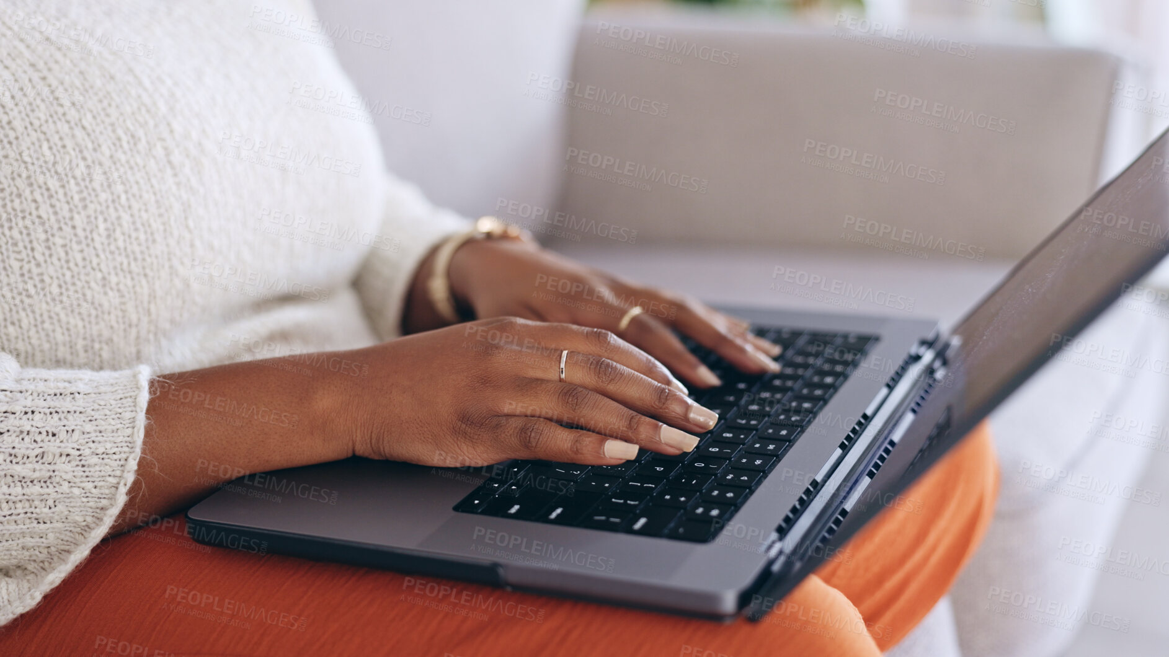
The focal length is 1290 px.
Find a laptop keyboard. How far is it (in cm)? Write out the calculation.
Location: (697, 471)
Opposite edges: (455, 510), (875, 338)
Size in the image = √((875 - 455)² + (510 - 338)²) = 454 px
Actual size ≈ 19.5 cm
Depth = focal length × actual size / size in the image = 1290 × 19.5 / 454 = 55.4 cm
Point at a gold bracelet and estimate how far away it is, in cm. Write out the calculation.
Location: (448, 254)
Opposite edges: (430, 304), (498, 220)
Size in the image = √((498 - 430)² + (304 - 220)²) = 108 px
Actual size ≈ 6.4 cm
Depth = focal length × actual size / size in the image = 1290 × 6.4 / 108 = 76.4 cm
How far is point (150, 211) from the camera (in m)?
0.58
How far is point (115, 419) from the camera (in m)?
0.54
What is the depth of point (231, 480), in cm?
56.9
